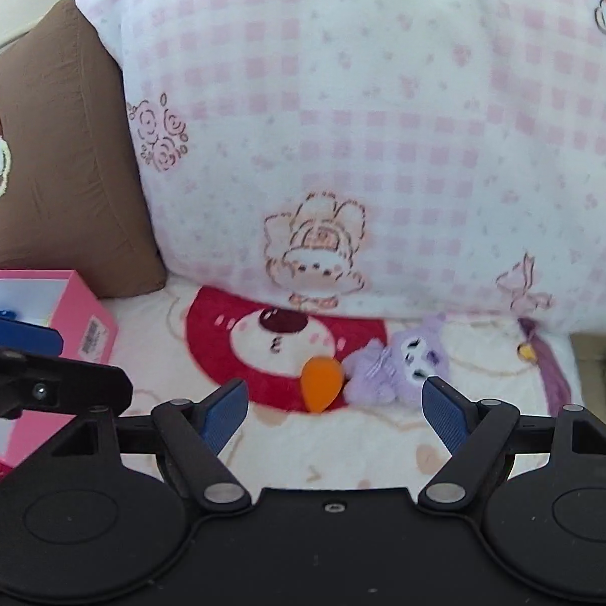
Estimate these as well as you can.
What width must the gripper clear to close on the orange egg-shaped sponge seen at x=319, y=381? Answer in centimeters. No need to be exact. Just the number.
4

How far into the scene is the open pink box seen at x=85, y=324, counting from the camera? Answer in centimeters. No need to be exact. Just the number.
33

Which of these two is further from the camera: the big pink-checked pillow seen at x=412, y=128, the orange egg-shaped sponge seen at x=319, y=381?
orange egg-shaped sponge

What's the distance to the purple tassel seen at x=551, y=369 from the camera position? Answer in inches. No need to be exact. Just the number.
14

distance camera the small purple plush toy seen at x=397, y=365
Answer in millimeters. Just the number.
333

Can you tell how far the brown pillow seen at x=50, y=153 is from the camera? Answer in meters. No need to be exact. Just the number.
0.28

